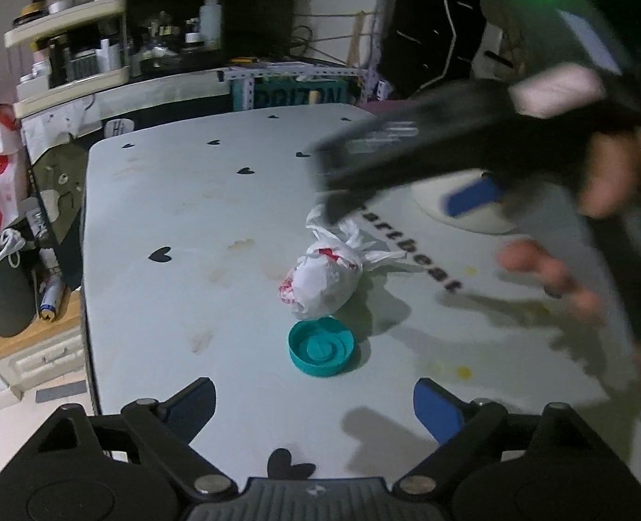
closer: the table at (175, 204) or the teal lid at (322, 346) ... teal lid
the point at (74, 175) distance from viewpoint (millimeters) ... 753
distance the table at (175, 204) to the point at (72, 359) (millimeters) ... 905
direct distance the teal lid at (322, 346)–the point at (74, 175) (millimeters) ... 877
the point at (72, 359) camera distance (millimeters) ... 928
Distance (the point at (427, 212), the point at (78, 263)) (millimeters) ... 974
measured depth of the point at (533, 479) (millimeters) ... 50
